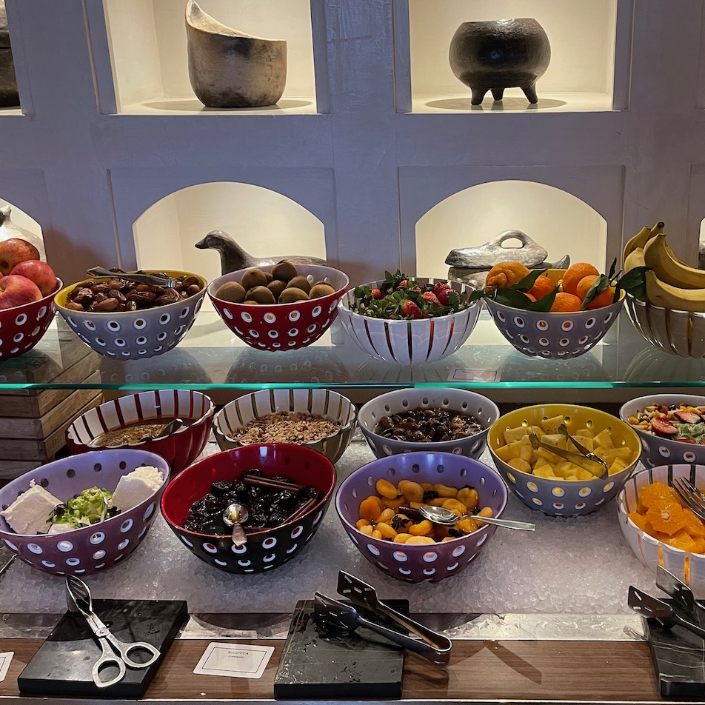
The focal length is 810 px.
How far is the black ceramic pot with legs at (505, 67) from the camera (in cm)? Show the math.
Edges: (448, 58), (550, 58)
Real size ≈ 21.4 cm
Apparent size = 550 - 448 = 102 px
Distance from the camera = focal length · real size / apparent size = 810 · 21.4 / 102 = 169.9 cm
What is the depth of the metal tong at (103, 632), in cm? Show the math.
Edges: (67, 577), (157, 659)
Real size ≈ 16.5 cm
Apparent size = √((157 - 67)² + (659 - 577)²) = 122 px
Distance from the camera = focal length · real size / apparent size = 810 · 16.5 / 122 = 109.5 cm
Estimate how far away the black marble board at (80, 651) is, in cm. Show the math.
Edges: (20, 691), (186, 603)
Real size ≈ 25.4 cm
Apparent size = √((186 - 20)² + (691 - 603)²) = 188 px
Distance from the camera = focal length · real size / apparent size = 810 · 25.4 / 188 = 109.4 cm
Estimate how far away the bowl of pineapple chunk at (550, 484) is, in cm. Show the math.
Edges: (489, 451), (641, 451)
Real size ≈ 25.3 cm
Apparent size = 641 - 489 = 152 px
Distance from the camera = focal length · real size / apparent size = 810 · 25.3 / 152 = 134.8 cm
